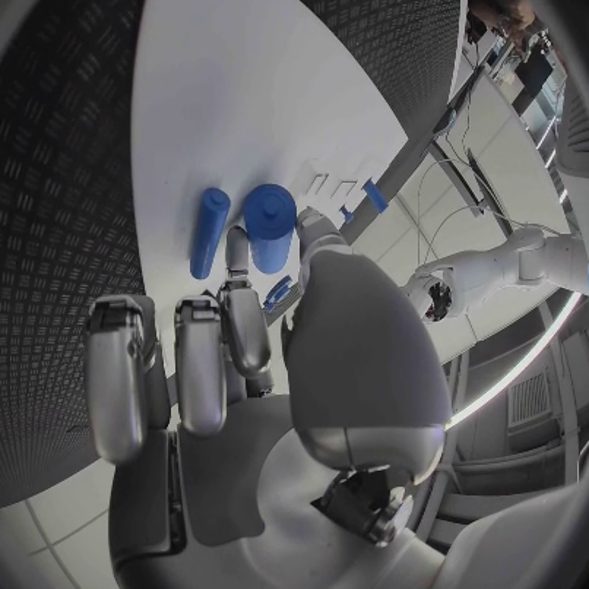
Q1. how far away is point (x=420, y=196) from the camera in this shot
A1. Estimated at 123.9 cm.

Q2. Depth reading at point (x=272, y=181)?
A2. That's 12.0 cm.

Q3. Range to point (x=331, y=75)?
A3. Somewhere near 8.0 cm.

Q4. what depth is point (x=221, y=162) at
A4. Looks like 7.9 cm.

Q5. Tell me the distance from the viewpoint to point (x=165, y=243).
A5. Estimated at 8.8 cm.

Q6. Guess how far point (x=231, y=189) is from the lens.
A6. That's 9.8 cm.

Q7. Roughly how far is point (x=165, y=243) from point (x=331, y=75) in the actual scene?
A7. That's roughly 11.7 cm.

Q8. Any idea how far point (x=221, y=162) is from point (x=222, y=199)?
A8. Just about 1.4 cm.

